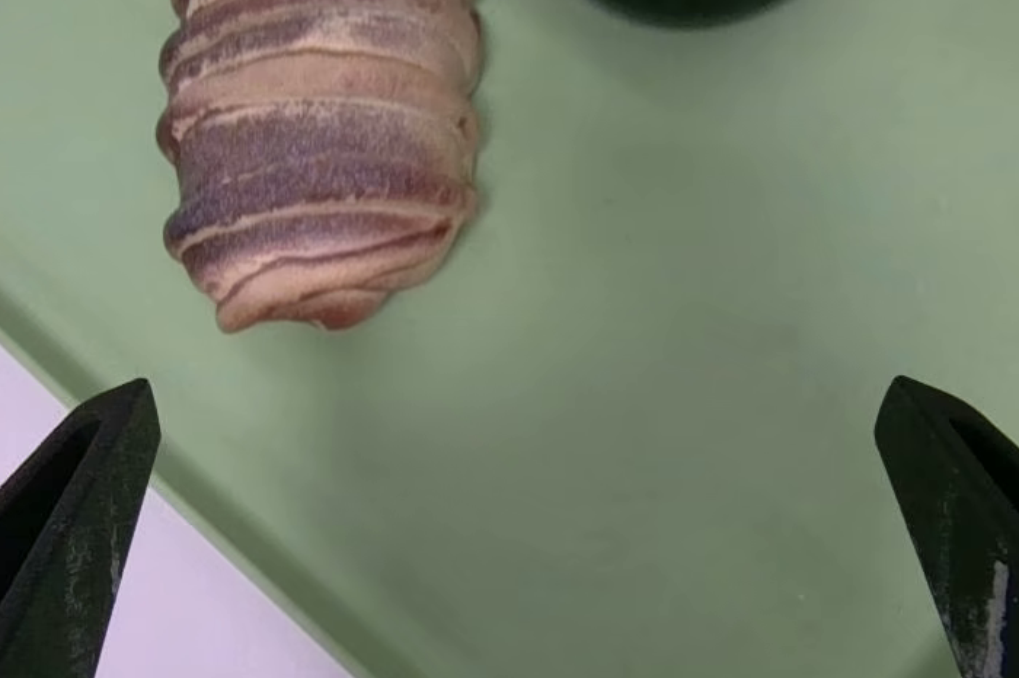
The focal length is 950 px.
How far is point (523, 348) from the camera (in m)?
0.208
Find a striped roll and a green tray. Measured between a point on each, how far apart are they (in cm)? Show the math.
Striped roll: at (322, 124), depth ≈ 18.1 cm
Green tray: at (731, 501), depth ≈ 19.2 cm
Offset in the image plane ≈ 11.0 cm
Depth offset = 19.2 - 18.1 = 1.1 cm
Total distance = sqrt(offset in the image plane^2 + depth offset^2) = sqrt(11.0^2 + 1.1^2) = 11.1 cm
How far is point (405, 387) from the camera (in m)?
0.212
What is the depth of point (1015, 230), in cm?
19.0
